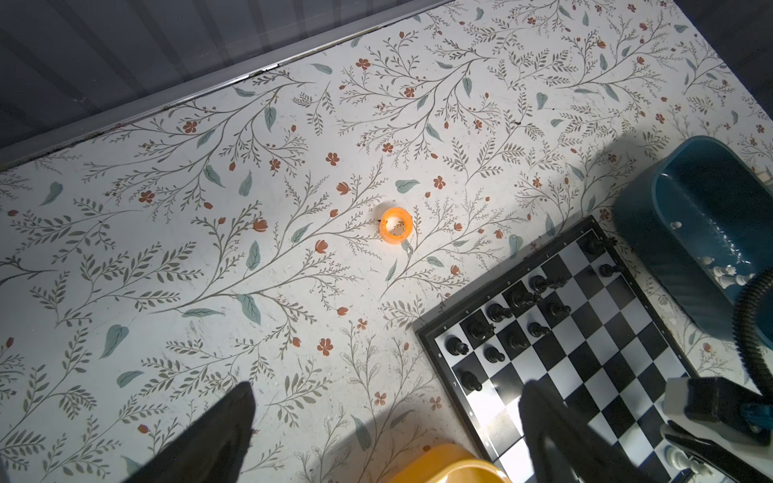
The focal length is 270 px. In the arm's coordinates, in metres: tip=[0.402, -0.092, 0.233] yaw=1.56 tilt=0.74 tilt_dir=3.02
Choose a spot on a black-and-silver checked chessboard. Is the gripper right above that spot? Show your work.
Black-and-silver checked chessboard: at (608, 356)
Going straight down, the gripper lands at: (364, 346)
Error right in the image ≈ 0.287 m
Error up in the image ≈ -0.015 m
Image right, in the arm's axes = (cos(yaw), sin(yaw)) = (cos(1.56), sin(1.56)) = (0.011, 1.000)
Image up, in the arm's axes = (-sin(yaw), cos(yaw)) = (-1.000, 0.011)
Move = error right × image right + error up × image up = 0.287 × (0.011, 1.000) + (-0.015) × (-1.000, 0.011) = (0.018, 0.287) m
Goal = tip + move = (0.402, -0.092) + (0.018, 0.287) = (0.420, 0.195) m
Length of the move = √(0.018² + 0.287²) = 0.288 m
Lined up (within 0.02 m)? 0.288 ≥ 0.02, so no
